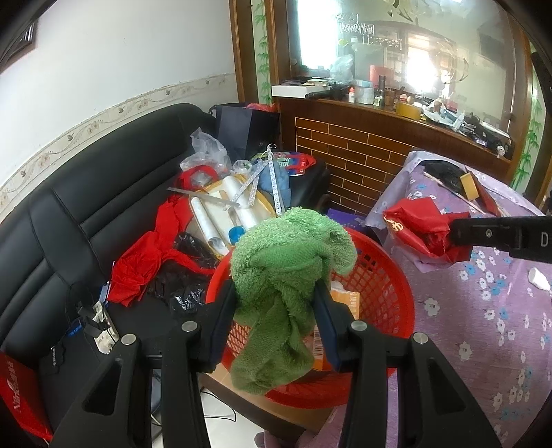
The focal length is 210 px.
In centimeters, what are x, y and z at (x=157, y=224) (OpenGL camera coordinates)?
(-48.5, 2.4, -78.7)

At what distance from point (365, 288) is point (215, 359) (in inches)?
9.17

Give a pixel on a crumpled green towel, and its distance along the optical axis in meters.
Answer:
(286, 276), 0.107 meters

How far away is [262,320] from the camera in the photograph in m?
0.105

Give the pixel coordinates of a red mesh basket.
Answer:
(386, 289)

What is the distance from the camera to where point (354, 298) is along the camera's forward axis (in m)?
0.237

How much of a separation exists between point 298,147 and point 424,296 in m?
1.020

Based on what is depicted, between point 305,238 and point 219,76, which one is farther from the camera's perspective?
point 219,76

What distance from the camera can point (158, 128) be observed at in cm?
78.6

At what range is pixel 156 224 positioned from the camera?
793mm

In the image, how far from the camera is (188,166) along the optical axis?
2.653 ft

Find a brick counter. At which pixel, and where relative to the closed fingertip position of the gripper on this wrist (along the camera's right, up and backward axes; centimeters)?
(362,152), offset (39.5, 38.6, -71.6)

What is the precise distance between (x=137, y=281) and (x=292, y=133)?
1.004m

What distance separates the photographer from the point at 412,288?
0.220 metres

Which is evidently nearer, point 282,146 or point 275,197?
point 275,197

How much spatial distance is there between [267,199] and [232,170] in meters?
0.218

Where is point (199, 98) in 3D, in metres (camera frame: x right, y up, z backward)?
(-0.472, 0.828, -1.079)

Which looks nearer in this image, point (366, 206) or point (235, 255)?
point (235, 255)

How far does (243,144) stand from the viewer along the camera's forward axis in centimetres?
92.9

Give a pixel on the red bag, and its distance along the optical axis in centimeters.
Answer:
(414, 224), 11.9 centimeters

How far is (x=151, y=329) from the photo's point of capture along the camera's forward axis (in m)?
0.512

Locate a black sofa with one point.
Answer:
(86, 207)
